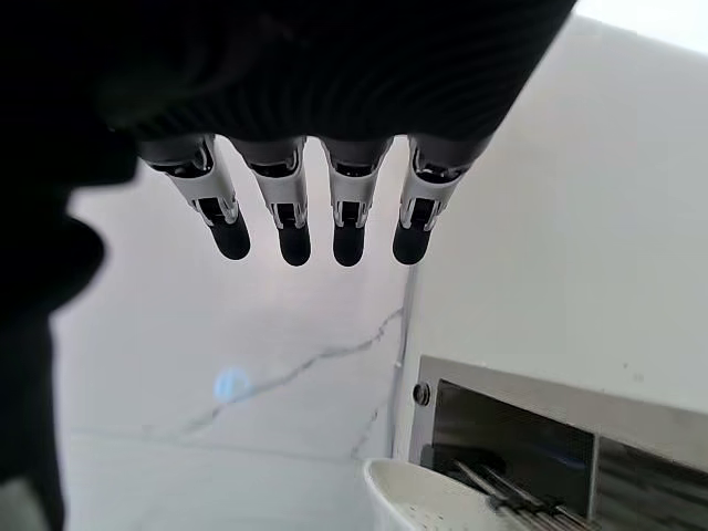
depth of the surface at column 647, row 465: 15.8 cm.
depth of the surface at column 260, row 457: 42.6 cm.
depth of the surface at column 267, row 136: 6.4 cm.
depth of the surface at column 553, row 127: 33.3 cm.
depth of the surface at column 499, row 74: 5.2 cm.
